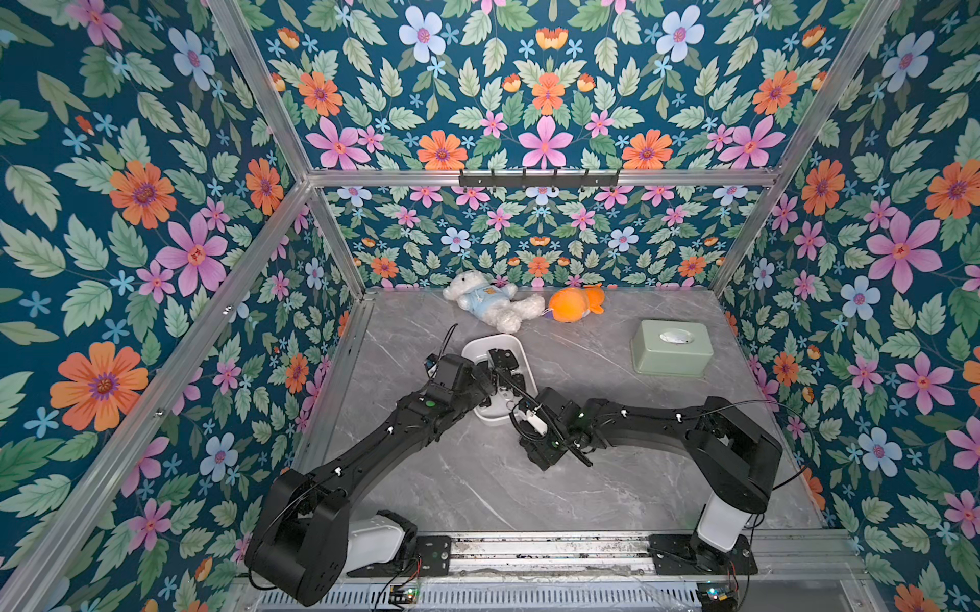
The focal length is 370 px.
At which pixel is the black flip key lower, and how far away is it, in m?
(502, 360), 1.014 m
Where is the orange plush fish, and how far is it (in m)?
(567, 304), 1.091 m
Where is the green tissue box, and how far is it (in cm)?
(683, 349), 97.1 cm
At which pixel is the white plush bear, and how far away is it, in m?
(498, 307), 1.053 m
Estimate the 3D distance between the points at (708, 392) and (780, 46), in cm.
78.2
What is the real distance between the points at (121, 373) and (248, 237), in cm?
34.9
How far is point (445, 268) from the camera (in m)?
1.195
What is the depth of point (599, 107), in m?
0.835
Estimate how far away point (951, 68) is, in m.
0.592
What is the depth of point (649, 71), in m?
0.774
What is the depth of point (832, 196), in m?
0.812
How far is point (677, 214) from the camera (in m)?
1.056
